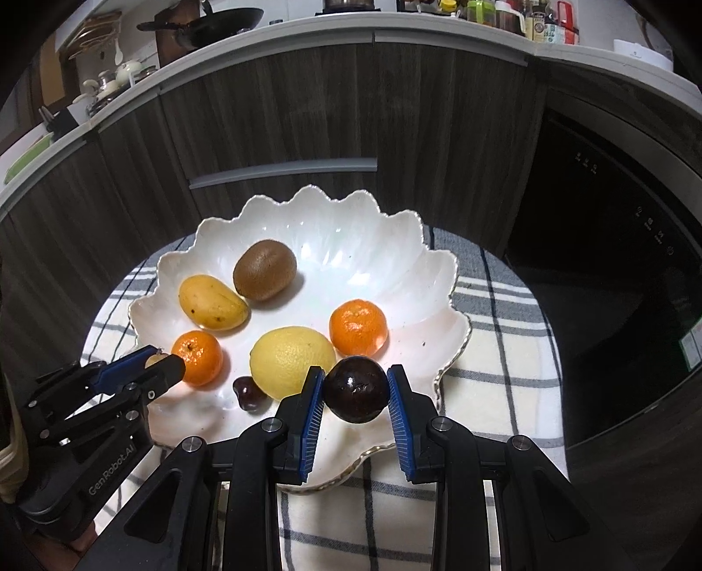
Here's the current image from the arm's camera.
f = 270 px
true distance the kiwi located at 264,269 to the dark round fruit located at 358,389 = 16 cm
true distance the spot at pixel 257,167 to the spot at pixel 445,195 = 53 cm
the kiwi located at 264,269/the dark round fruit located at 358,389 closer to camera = the dark round fruit
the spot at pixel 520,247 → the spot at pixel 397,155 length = 42 cm
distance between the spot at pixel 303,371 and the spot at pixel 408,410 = 9 cm
